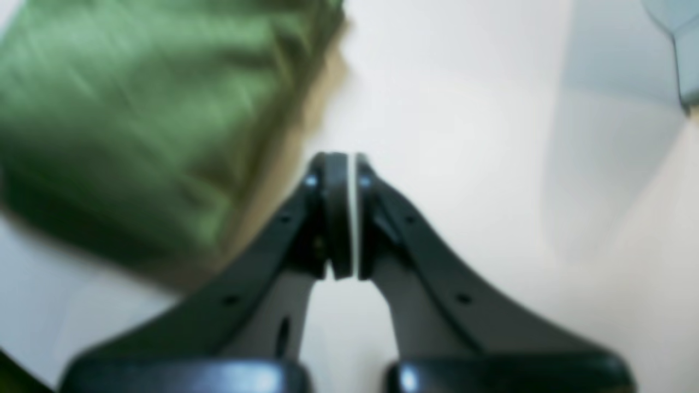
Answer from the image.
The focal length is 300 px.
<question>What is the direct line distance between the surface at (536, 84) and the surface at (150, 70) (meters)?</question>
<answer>0.300 m</answer>
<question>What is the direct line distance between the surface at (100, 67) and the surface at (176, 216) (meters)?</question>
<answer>0.081 m</answer>
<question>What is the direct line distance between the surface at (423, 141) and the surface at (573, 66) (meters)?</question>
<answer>0.184 m</answer>
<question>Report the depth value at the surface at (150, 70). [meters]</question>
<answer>0.151 m</answer>
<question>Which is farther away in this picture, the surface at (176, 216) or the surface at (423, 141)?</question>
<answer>the surface at (423, 141)</answer>
